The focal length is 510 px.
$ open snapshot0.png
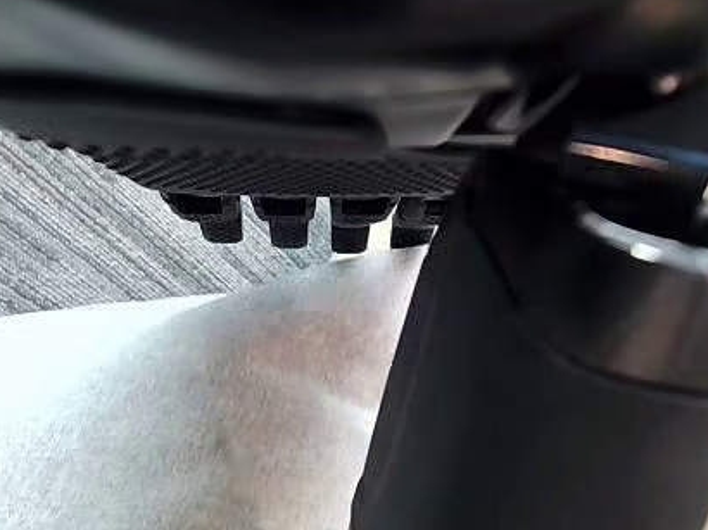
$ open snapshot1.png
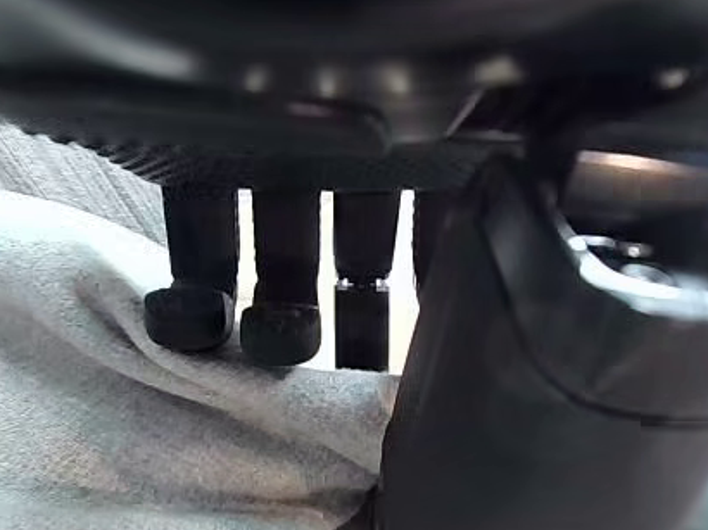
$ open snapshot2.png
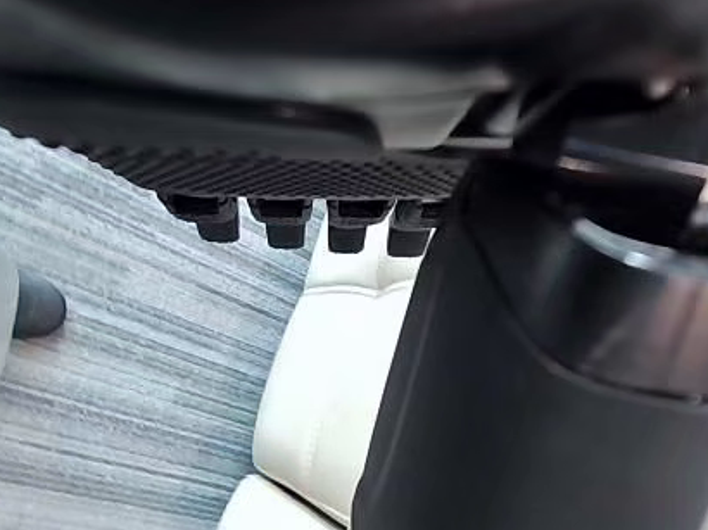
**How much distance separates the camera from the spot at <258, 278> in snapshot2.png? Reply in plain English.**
Along the camera's viewing axis, the spot at <258, 278> in snapshot2.png is 656 millimetres out.

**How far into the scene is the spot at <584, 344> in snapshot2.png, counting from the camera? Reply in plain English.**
The depth of the spot at <584, 344> in snapshot2.png is 47 millimetres.

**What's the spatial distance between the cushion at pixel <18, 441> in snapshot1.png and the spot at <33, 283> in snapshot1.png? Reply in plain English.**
The direct distance between the cushion at pixel <18, 441> in snapshot1.png and the spot at <33, 283> in snapshot1.png works out to 30 millimetres.

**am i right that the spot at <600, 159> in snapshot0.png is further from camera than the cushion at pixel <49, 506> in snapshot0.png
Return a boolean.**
false

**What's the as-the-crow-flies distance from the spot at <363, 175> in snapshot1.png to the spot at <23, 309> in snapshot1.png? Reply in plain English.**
The direct distance between the spot at <363, 175> in snapshot1.png and the spot at <23, 309> in snapshot1.png works out to 71 millimetres.

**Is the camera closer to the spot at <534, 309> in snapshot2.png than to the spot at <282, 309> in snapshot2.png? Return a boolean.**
true

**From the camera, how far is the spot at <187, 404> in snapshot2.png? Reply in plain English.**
The spot at <187, 404> in snapshot2.png appears at a camera distance of 603 millimetres.

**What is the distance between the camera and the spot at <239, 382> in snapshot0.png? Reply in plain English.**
The depth of the spot at <239, 382> in snapshot0.png is 132 millimetres.

